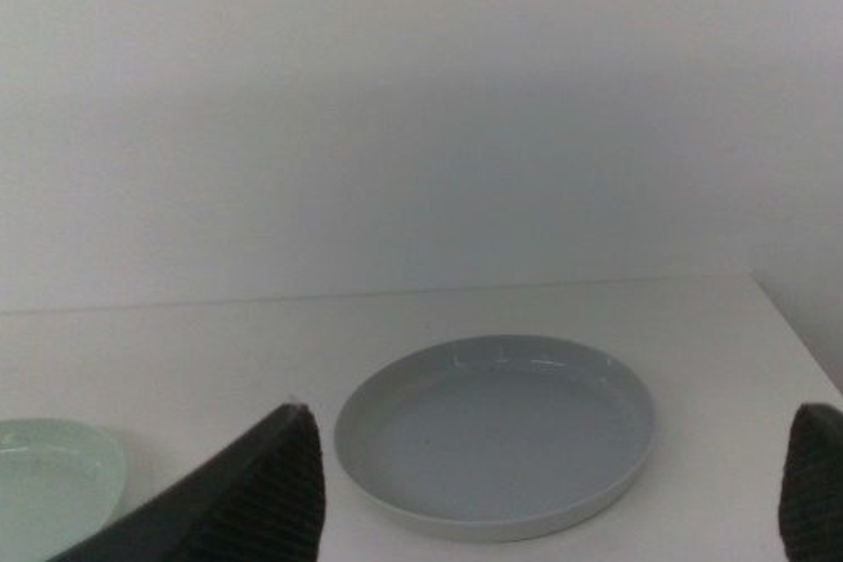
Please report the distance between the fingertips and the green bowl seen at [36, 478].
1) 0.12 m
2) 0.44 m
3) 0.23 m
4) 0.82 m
2
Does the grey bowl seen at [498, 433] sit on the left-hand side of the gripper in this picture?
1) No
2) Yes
2
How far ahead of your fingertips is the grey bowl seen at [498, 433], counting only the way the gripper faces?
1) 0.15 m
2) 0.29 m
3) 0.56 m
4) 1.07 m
2
